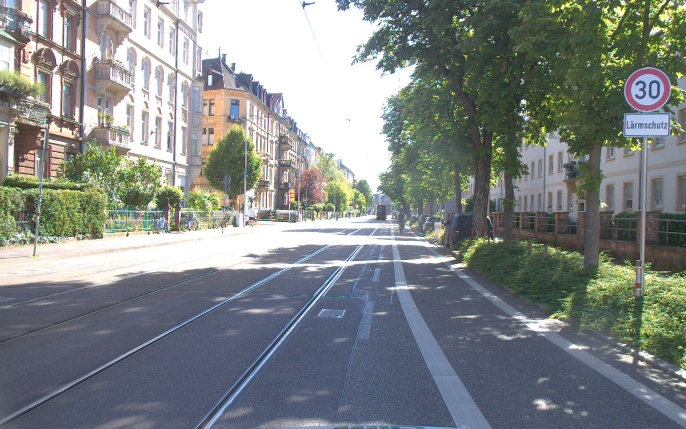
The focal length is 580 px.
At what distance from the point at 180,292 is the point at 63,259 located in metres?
7.88

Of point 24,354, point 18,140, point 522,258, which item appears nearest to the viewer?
point 24,354

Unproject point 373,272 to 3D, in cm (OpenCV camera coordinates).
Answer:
(60, 143, 1413)

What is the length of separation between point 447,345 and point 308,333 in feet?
5.63

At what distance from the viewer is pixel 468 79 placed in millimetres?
20572

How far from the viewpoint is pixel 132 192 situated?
112 ft

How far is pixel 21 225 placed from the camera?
19556 millimetres

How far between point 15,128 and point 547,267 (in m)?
23.4

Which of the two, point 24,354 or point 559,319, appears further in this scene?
point 559,319

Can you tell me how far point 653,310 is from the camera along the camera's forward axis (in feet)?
24.6

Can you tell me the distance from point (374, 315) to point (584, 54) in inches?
208

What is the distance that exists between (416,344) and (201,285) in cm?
584

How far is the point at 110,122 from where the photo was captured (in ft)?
117

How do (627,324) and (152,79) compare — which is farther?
(152,79)

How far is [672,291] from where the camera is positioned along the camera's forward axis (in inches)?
294

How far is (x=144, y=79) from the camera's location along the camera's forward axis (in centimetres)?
4299

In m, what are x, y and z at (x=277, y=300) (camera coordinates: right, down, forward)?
(-1.19, 1.41, 9.61)

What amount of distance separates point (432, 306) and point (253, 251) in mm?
11277

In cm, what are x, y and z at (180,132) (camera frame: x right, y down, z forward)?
(-1456, -653, 5003)

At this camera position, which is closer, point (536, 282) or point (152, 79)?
point (536, 282)

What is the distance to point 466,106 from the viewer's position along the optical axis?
22200 mm

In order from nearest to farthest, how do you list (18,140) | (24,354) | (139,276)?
(24,354)
(139,276)
(18,140)

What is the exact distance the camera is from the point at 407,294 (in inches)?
416
